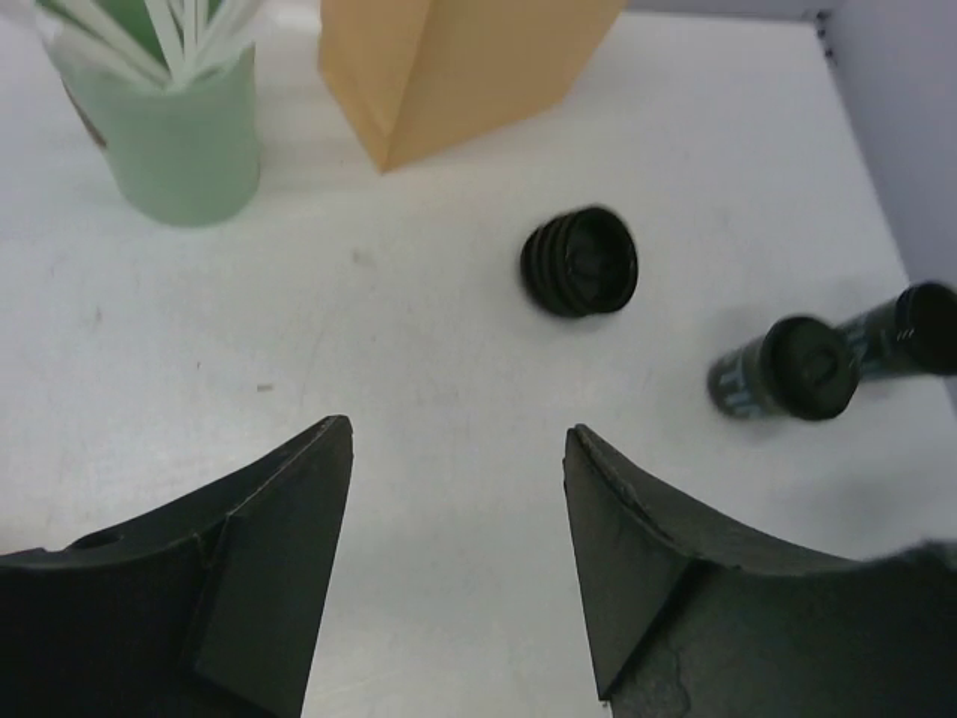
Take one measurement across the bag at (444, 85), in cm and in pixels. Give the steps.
Real size ≈ 22.3 cm
Edges: (328, 85), (571, 85)
Apparent size = 571 - 328 = 243 px
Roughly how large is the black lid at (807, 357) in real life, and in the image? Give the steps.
Real size ≈ 8.4 cm
Edges: (794, 317), (828, 418)
Apparent size = sqrt((828 - 794)^2 + (418 - 317)^2) = 107 px
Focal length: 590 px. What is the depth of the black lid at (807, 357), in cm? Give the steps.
Distance = focal length * real size / apparent size = 590 * 8.4 / 107 = 46.3 cm
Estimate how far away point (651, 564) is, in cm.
7.5
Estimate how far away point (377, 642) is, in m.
0.419
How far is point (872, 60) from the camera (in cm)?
74.0
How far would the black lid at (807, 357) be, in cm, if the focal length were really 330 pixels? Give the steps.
Distance = focal length * real size / apparent size = 330 * 8.4 / 107 = 25.9 cm
